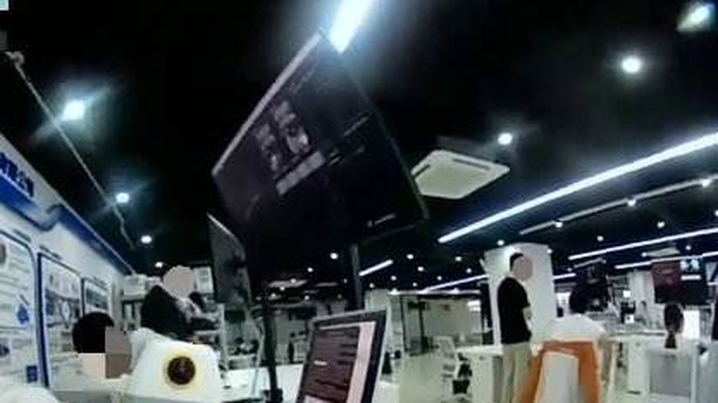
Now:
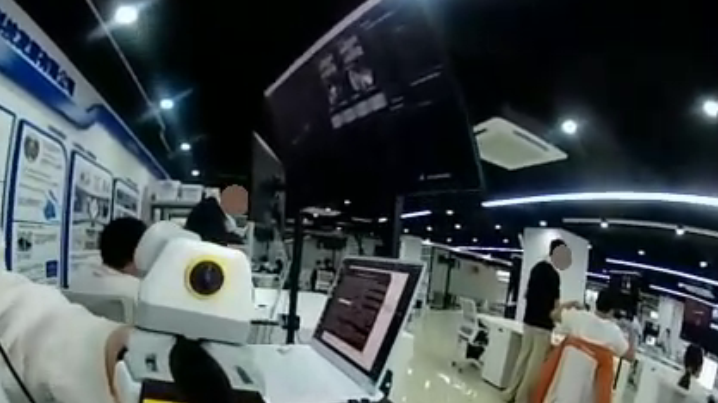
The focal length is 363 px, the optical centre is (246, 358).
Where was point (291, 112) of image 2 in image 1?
[239, 187]
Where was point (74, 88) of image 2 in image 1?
[34, 189]
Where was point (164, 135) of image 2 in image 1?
[124, 228]
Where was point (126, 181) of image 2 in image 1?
[93, 280]
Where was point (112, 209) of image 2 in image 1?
[83, 309]
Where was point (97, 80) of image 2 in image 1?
[54, 179]
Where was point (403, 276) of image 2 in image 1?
[371, 324]
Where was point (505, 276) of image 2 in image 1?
[475, 305]
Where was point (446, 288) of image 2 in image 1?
[421, 332]
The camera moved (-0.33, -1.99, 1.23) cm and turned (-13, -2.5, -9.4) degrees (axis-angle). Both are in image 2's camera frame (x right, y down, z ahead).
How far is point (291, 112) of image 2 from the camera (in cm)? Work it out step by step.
In image 1: (239, 187)
Lens distortion: too large to triangulate
Depth ≈ 71.3 cm
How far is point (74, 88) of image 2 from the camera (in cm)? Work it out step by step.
In image 1: (34, 189)
Lens distortion: too large to triangulate
Depth ≈ 199.0 cm
